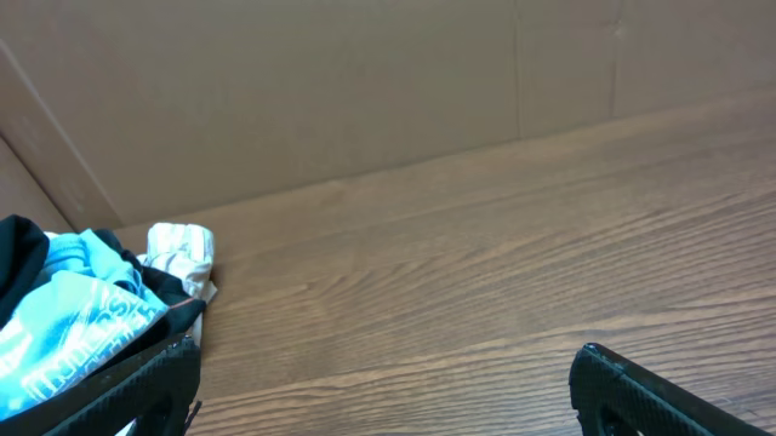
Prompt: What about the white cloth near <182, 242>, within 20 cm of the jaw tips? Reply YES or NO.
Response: NO

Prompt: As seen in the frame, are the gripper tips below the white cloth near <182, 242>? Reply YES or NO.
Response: YES

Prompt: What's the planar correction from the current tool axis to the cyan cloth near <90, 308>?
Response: 19.3 cm left and 9.1 cm down

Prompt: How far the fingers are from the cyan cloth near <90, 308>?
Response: 24.9 cm

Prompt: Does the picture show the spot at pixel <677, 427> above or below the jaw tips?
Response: below

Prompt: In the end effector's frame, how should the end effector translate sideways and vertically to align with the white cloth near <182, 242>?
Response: 21.1 cm left and 12.5 cm down

